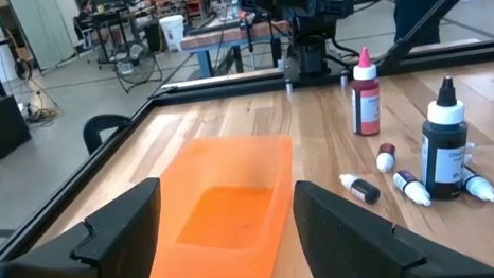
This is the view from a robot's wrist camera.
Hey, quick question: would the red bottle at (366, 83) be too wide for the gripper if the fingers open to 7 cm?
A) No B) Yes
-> A
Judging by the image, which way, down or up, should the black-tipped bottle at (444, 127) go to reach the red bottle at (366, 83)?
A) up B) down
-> A
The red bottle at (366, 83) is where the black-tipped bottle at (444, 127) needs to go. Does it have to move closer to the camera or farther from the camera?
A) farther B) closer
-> A
